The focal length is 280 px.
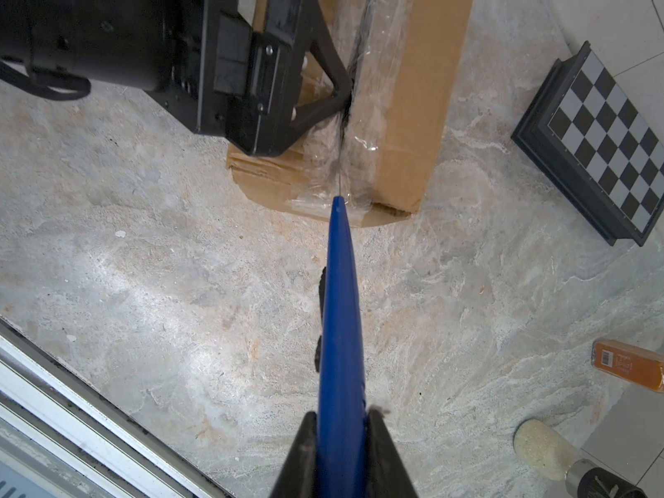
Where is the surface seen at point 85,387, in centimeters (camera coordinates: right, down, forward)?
(-26.0, 13.6, 29.0)

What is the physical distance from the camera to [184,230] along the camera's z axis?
304 mm

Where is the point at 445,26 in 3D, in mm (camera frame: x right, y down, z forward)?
(73, -133, 188)

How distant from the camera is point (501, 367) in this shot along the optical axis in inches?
15.83

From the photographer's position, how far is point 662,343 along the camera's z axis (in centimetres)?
47.7

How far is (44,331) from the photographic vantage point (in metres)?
0.28

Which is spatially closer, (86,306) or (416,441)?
(86,306)

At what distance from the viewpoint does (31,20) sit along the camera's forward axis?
0.327 feet

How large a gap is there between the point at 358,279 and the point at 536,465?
0.36m

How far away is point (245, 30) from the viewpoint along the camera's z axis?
125 millimetres

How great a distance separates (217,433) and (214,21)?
0.36 metres

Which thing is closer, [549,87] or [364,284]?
[364,284]

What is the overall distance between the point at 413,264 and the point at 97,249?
0.35m

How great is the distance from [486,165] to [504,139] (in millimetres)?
43

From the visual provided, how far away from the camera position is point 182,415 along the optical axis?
12.12 inches

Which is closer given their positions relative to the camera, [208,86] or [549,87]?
[208,86]

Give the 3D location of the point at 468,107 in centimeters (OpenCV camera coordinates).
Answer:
(17.8, -17.0, 37.4)

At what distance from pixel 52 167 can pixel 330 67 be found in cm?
29.1

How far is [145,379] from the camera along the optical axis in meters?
0.30

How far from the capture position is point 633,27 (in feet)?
1.22

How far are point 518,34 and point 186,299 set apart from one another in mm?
520

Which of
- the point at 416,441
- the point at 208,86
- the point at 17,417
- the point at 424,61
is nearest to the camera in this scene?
the point at 208,86

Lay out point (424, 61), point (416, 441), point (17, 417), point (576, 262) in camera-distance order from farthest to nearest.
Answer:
point (576, 262) > point (416, 441) > point (17, 417) > point (424, 61)
